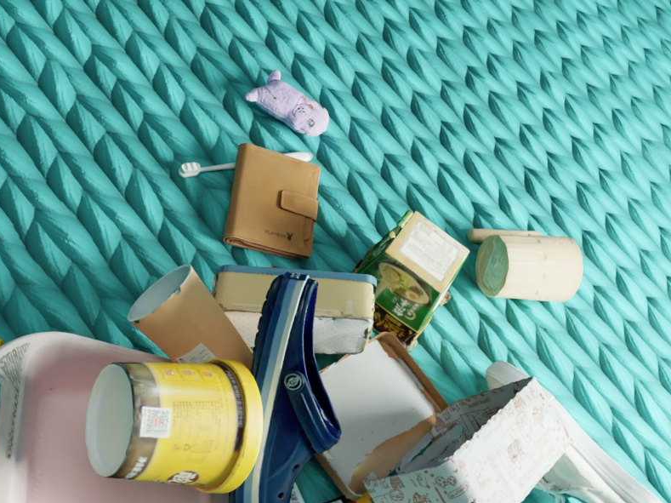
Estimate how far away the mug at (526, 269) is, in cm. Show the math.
Opposite edges: (475, 263), (583, 268)
Physical span ~ 13.8 cm
Span in pixels = sqrt((583 - 475)**2 + (268 - 263)**2) = 108 px
Focal length ~ 780 px
Distance = focal length * physical span / span in pixels = 780 * 13.8 / 108 = 99.7 cm
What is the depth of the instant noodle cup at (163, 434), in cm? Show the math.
Opposite edges: (85, 426), (262, 426)
Physical span ~ 15.0 cm
Span in pixels = 262 - 85 = 177 px
Distance = focal length * physical span / span in pixels = 780 * 15.0 / 177 = 66.1 cm
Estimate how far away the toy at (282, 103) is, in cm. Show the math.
Opposite edges: (262, 85), (322, 134)
Physical span ~ 10.0 cm
Span in pixels = sqrt((322 - 262)**2 + (134 - 85)**2) = 77 px
Distance = focal length * physical span / span in pixels = 780 * 10.0 / 77 = 101.3 cm
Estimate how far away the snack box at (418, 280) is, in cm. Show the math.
Opposite edges: (446, 232), (376, 329)
Physical span ~ 13.8 cm
Span in pixels = sqrt((446 - 376)**2 + (329 - 232)**2) = 120 px
Distance = focal length * physical span / span in pixels = 780 * 13.8 / 120 = 89.7 cm
